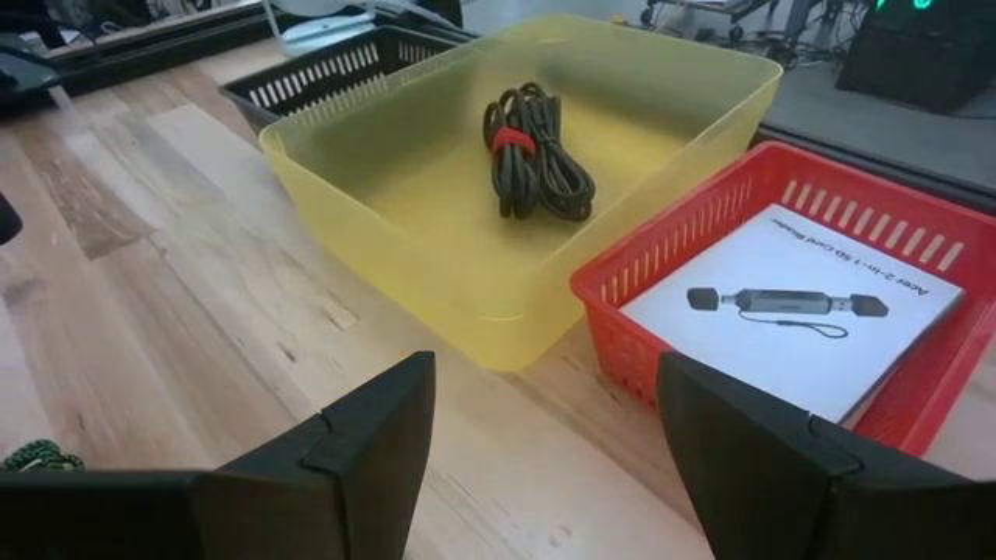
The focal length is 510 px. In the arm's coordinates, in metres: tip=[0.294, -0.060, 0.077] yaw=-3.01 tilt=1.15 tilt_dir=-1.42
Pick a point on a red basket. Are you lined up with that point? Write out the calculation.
Red basket: at (939, 235)
Going straight down, the gripper lands at: (540, 537)
Error right in the picture: about 0.176 m
Error up in the picture: about 0.105 m
Picture right, in the arm's axes = (cos(yaw), sin(yaw)) = (cos(-3.01), sin(-3.01)) = (-0.991, -0.131)
Picture up, in the arm's axes = (-sin(yaw), cos(yaw)) = (0.131, -0.991)
Move = error right * picture right + error up * picture up = 0.176 * (-0.991, -0.131) + 0.105 * (0.131, -0.991) = (-0.161, -0.127) m
Target = tip + move = (0.294, -0.060) + (-0.161, -0.127) = (0.133, -0.187) m
Length of the move = sqrt((-0.161)^2 + (-0.127)^2) = 0.205 m
Lined up (within 0.02 m)? 0.205 >= 0.02, so no
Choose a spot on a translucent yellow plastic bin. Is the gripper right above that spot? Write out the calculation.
Translucent yellow plastic bin: at (378, 156)
Going straight down, the gripper lands at: (540, 537)
Error right in the picture: about -0.094 m
Error up in the picture: about 0.228 m
Picture right, in the arm's axes = (cos(yaw), sin(yaw)) = (cos(-3.01), sin(-3.01)) = (-0.991, -0.131)
Picture up, in the arm's axes = (-sin(yaw), cos(yaw)) = (0.131, -0.991)
Move = error right * picture right + error up * picture up = -0.094 * (-0.991, -0.131) + 0.228 * (0.131, -0.991) = (0.123, -0.214) m
Target = tip + move = (0.294, -0.060) + (0.123, -0.214) = (0.417, -0.274) m
Length of the move = sqrt(0.123^2 + (-0.214)^2) = 0.247 m
Lined up (within 0.02 m)? 0.247 >= 0.02, so no
